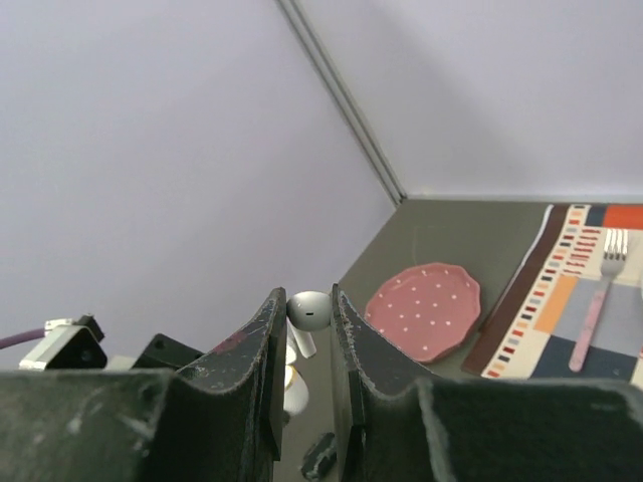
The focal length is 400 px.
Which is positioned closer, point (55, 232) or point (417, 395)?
point (417, 395)

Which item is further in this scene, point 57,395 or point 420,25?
point 420,25

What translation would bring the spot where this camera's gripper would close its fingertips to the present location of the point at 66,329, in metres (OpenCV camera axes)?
(-0.174, 0.040, 0.123)

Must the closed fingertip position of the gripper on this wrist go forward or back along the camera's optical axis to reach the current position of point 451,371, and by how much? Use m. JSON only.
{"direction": "forward", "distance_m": 0.387}

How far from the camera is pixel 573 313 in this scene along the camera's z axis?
0.501m

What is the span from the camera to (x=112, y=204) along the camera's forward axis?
61.0 centimetres

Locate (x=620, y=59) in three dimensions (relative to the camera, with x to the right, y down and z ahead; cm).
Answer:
(37.8, -23.3, 49.2)

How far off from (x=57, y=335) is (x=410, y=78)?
2.199 feet

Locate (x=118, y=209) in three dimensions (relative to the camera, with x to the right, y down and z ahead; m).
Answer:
(-0.320, -0.055, 0.616)

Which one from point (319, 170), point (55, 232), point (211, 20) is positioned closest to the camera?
point (55, 232)

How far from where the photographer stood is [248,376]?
0.072m

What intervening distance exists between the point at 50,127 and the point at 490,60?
0.655m

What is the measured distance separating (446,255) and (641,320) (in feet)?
1.007

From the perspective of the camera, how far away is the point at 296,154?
0.799 meters

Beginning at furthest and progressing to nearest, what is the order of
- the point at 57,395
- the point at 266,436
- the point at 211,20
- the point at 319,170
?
the point at 319,170 → the point at 211,20 → the point at 266,436 → the point at 57,395

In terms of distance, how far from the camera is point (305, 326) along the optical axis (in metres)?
0.147

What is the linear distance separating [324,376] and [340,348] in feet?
1.970

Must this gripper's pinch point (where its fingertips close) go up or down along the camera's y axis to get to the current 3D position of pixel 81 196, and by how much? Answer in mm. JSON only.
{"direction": "up", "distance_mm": 92}

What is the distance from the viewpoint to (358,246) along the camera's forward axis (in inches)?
36.26

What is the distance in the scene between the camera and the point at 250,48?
2.356 ft

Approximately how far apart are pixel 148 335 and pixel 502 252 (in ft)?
1.991

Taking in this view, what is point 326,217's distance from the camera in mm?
860

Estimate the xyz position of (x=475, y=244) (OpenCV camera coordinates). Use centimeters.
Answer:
(27.1, 0.0, 69.0)

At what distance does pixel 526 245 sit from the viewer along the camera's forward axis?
62.5cm

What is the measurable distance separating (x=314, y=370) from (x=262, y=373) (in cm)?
63.2

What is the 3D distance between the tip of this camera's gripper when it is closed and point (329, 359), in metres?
0.560
